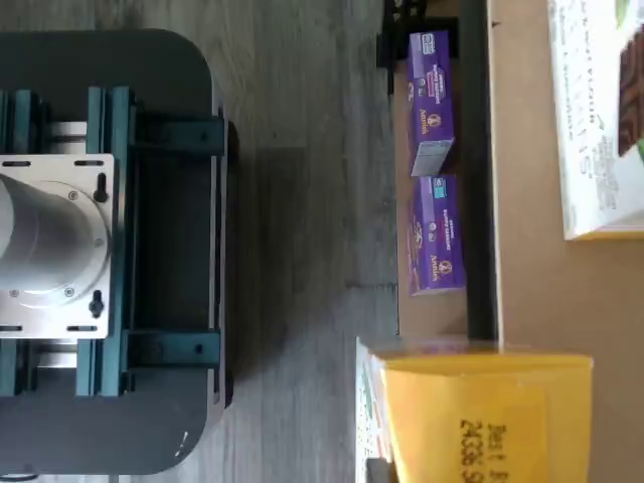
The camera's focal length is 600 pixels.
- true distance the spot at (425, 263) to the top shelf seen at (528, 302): 0.454 m.
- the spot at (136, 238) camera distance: 0.648 m.
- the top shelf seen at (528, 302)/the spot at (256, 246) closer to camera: The top shelf seen at (528, 302).
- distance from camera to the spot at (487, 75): 0.290 m.
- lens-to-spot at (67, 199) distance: 0.597 m.
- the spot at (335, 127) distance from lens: 1.025 m.
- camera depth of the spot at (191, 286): 0.674 m.
